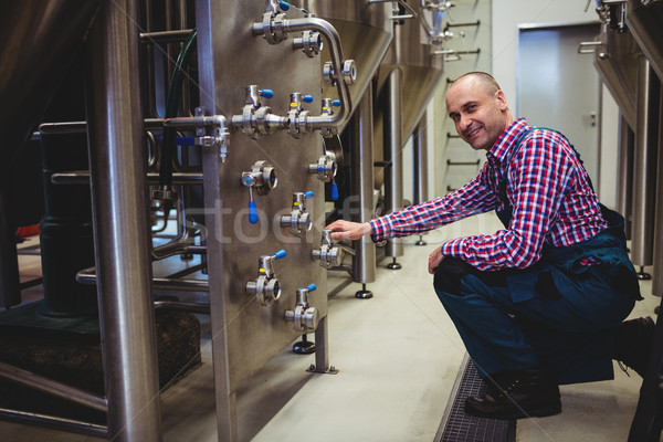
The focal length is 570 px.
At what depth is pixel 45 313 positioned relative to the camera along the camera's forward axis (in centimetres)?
179

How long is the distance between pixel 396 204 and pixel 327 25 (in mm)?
2224

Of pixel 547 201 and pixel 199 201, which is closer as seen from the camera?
pixel 547 201

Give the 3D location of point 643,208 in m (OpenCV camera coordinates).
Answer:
(1.60, -0.07, 2.91)

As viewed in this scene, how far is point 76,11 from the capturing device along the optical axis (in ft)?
3.32

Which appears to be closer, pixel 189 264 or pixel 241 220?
pixel 241 220

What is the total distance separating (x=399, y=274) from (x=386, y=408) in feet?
5.46

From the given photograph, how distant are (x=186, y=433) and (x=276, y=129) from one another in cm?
82

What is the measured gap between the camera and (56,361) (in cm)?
157

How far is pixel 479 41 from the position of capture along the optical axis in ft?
20.4

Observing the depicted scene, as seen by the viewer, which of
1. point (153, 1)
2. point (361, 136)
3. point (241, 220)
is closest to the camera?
point (241, 220)

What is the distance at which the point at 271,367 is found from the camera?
75.5 inches

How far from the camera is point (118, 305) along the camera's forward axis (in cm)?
113

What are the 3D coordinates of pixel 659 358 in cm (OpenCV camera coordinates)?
(68, 29, 118)

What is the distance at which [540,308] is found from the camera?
1466 millimetres

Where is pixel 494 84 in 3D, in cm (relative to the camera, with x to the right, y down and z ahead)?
(45, -38, 157)

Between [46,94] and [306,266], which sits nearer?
[46,94]

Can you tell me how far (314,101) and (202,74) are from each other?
566 millimetres

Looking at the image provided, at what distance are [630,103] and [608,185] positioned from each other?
284 cm

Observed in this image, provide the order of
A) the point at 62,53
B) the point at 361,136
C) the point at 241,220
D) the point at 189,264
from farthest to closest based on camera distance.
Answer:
the point at 189,264, the point at 361,136, the point at 241,220, the point at 62,53

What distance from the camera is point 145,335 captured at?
1.17m

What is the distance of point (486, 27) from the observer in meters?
6.17

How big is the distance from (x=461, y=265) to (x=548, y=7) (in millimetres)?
5337
